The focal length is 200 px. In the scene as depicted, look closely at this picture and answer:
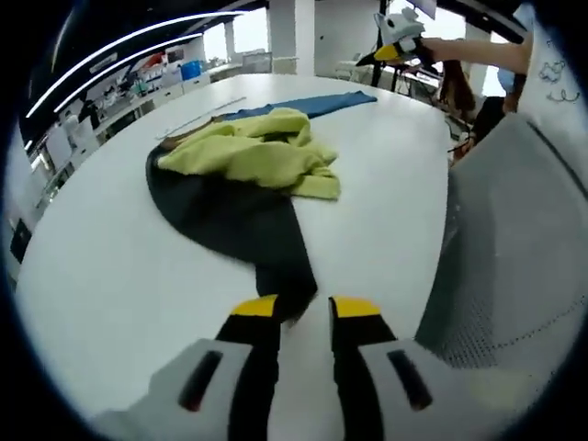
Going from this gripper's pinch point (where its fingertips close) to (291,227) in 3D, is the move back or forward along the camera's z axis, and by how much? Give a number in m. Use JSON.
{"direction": "forward", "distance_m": 0.051}

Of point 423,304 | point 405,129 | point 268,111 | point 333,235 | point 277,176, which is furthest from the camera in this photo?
point 268,111

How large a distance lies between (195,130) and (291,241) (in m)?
0.35

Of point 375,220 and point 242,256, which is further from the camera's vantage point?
point 375,220

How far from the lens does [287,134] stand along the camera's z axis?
252 millimetres

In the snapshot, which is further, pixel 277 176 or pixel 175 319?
pixel 277 176

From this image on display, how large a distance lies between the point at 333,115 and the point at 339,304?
38.5 centimetres

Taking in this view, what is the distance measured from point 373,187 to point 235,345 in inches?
8.35

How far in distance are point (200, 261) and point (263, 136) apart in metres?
0.18

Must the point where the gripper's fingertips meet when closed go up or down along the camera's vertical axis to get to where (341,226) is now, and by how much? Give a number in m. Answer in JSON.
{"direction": "up", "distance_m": 0.039}

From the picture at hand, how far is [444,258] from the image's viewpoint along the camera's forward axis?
0.16 metres

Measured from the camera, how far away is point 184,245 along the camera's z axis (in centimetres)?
17.0

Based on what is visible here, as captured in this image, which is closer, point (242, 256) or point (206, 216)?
point (242, 256)

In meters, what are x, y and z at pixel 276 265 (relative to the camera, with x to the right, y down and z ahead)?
(-0.021, 0.040, 0.151)

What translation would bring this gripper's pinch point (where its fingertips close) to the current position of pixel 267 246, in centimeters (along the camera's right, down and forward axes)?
(-2.7, -2.3, 3.9)

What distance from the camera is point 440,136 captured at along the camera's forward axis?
0.34 m

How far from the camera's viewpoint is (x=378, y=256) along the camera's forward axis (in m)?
0.16

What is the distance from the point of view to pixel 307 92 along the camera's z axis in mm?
517

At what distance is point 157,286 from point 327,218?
0.606ft

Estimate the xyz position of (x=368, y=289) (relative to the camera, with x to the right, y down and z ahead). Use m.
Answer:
(0.054, 0.061, 0.142)

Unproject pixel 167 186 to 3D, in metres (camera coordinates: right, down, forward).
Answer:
(-0.178, -0.038, 0.208)

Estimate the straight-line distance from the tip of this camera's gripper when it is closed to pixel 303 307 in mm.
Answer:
21

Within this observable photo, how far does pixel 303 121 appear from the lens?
233 millimetres

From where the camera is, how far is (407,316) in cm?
12.3

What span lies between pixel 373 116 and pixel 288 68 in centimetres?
380.0

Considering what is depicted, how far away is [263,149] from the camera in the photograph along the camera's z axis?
190 millimetres

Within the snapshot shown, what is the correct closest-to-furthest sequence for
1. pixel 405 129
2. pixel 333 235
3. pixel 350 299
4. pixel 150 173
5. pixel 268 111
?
pixel 350 299
pixel 333 235
pixel 150 173
pixel 405 129
pixel 268 111
